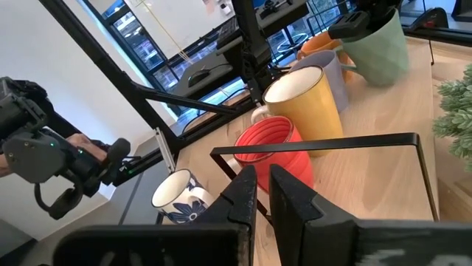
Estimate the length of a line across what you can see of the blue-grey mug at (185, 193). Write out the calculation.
Real size ≈ 7.6 cm
Edges: (164, 215), (198, 182)
Size in the image = sqrt((198 - 164)^2 + (215 - 182)^2) = 47 px
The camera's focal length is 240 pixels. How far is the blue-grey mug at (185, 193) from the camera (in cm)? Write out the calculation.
Depth = focal length * real size / size in the image = 240 * 7.6 / 47 = 38.8 cm
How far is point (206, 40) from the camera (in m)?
3.08
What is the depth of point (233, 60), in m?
1.04
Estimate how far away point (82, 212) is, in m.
3.04
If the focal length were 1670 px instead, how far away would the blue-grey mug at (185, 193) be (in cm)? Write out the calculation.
Depth = focal length * real size / size in the image = 1670 * 7.6 / 47 = 270.0 cm
